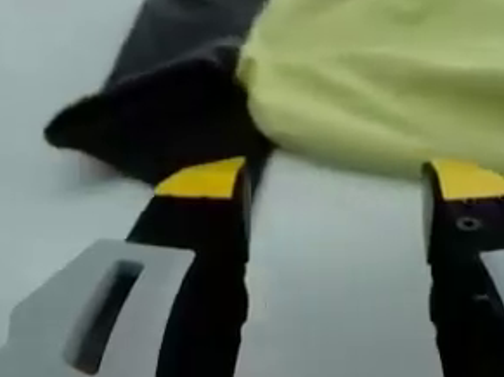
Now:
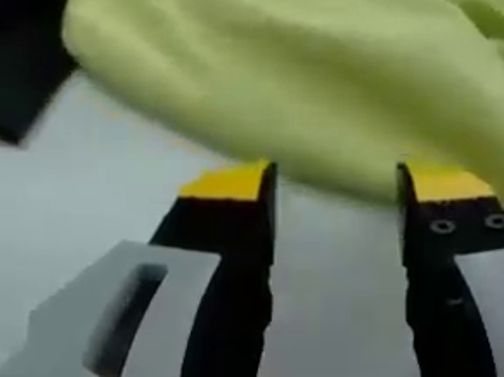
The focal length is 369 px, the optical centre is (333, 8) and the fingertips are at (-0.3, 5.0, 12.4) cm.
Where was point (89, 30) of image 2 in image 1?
[284, 113]
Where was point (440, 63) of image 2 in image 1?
out of view
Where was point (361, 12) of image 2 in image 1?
[499, 48]
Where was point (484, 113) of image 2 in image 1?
out of view
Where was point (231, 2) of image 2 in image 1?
[399, 62]
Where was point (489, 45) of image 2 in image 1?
out of view
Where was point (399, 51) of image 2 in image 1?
out of view
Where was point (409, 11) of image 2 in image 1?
out of view
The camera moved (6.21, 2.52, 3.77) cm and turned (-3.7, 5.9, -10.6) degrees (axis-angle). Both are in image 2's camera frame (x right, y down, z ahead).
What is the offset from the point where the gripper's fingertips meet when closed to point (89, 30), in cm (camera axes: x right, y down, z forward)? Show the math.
Same point in image 1: (284, 113)
Lens distortion: too large to triangulate
Estimated depth ≈ 14.5 cm
Right of the camera ≈ -11.5 cm
Down from the camera ≈ 1.0 cm
From the fingertips = (right, down, depth) - fingertips = (-11.5, 1.0, 14.5) - (-0.3, 5.0, 12.4) = (-11.2, -4.0, 2.1) cm
Is that point where the fingertips would close? no
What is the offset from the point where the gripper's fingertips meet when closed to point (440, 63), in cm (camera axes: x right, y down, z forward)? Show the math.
Same point in image 1: out of view, so can't triangulate
Estimated depth ≈ 14.5 cm
Right of the camera ≈ 4.4 cm
Down from the camera ≈ 2.2 cm
From the fingertips = (right, down, depth) - fingertips = (4.4, 2.2, 14.5) - (-0.3, 5.0, 12.4) = (4.7, -2.8, 2.1) cm
Is that point where the fingertips would close? no
